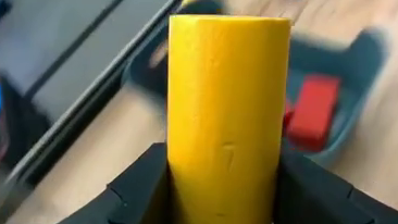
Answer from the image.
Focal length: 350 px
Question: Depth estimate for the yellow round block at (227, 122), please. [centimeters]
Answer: 7.9 cm

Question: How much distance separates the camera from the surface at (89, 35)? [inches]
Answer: 77.0 in

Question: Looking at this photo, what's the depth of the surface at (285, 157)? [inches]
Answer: 3.8 in

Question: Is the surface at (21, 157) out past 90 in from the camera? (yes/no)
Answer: no

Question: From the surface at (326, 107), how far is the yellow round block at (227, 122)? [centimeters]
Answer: 25.3 cm

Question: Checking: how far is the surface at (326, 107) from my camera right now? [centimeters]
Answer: 31.0 cm

